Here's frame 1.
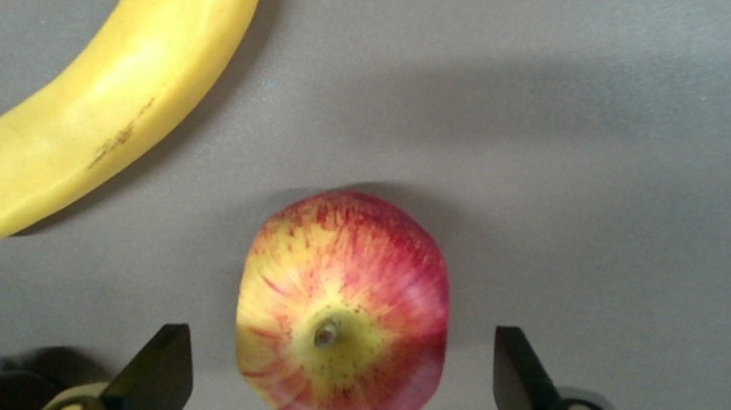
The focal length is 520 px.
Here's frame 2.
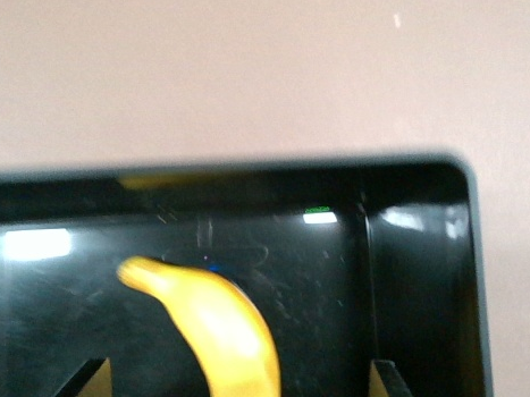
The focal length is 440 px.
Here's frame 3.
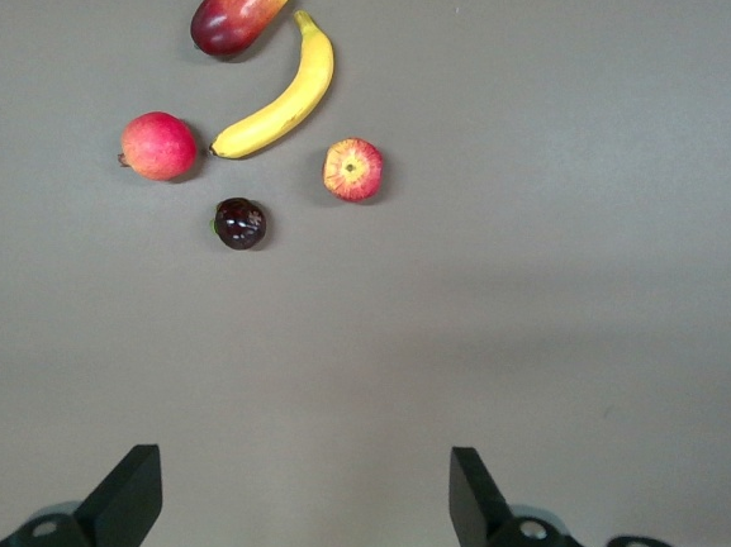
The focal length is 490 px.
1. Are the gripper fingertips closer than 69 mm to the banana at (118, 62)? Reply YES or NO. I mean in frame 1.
NO
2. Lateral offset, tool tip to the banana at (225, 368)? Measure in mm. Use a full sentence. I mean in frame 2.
The sideways correction needed to align the end effector with the banana at (225, 368) is 8 mm to the left.
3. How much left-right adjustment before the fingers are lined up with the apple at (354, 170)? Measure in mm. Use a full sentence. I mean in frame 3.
I need to move sideways to line up with the apple at (354, 170), and the move is 31 mm to the right.
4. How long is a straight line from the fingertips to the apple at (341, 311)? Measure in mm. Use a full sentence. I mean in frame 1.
The gap from the gripper tips to the apple at (341, 311) is around 30 mm.
